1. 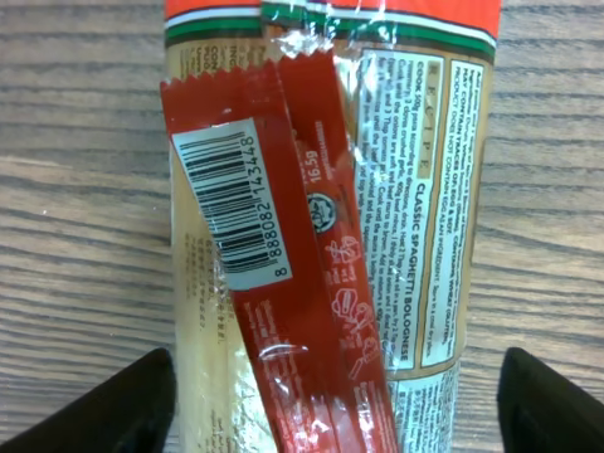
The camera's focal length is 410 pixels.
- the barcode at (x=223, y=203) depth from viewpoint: 8.6cm
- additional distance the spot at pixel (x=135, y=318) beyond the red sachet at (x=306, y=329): 4.6cm
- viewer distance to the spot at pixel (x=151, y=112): 12.4cm
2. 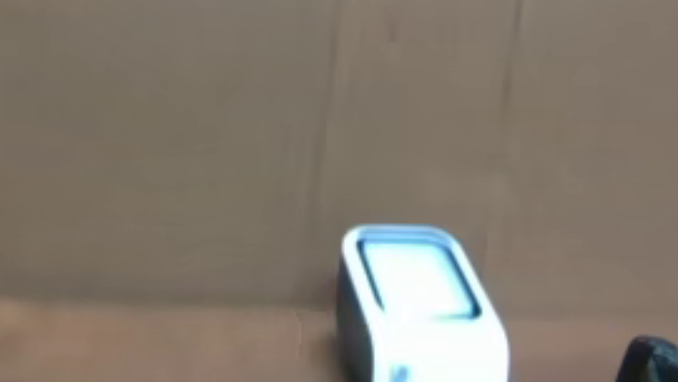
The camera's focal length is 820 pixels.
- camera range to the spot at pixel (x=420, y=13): 64.2cm
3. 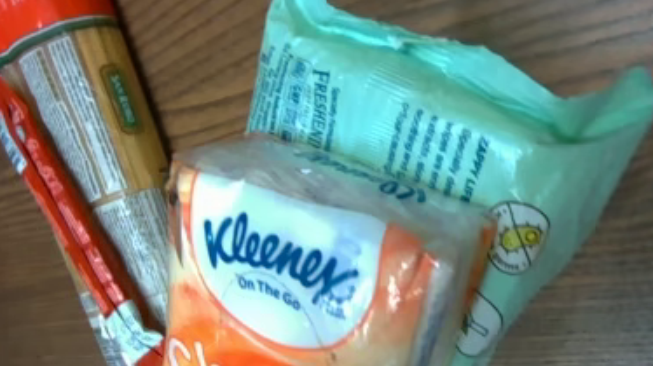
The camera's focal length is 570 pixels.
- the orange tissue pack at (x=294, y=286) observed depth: 9.0cm
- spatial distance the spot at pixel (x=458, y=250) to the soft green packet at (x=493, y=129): 2.3cm
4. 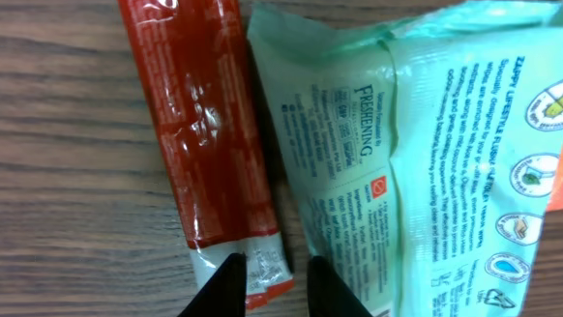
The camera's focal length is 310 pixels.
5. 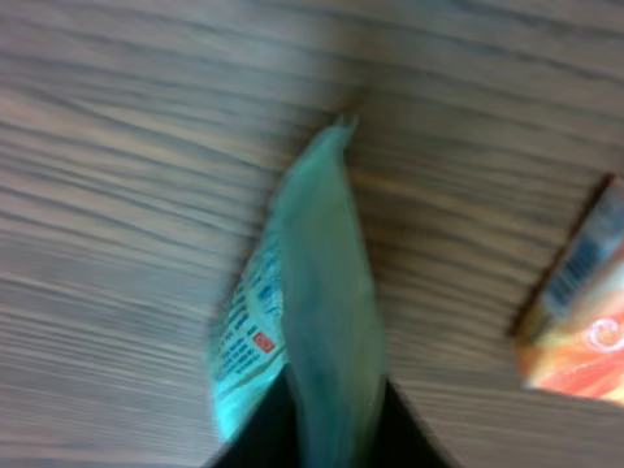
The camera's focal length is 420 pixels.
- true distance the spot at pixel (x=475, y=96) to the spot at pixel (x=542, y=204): 4.4cm
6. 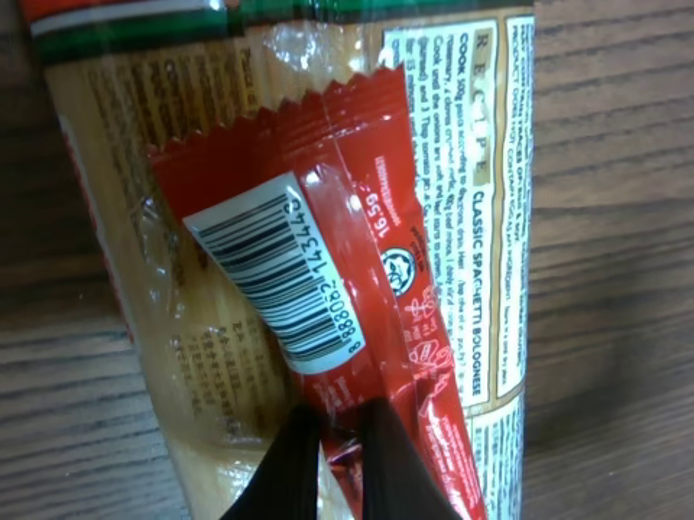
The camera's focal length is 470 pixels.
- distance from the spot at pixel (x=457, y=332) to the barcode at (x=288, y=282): 3.7cm
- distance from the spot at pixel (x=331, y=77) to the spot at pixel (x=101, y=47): 3.1cm
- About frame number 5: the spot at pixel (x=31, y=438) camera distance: 20.4cm
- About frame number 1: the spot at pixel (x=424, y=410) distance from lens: 10.7cm
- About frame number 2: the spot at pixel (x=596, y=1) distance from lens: 67.1cm
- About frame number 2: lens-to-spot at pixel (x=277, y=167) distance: 65.8cm
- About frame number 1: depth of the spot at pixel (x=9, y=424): 14.5cm
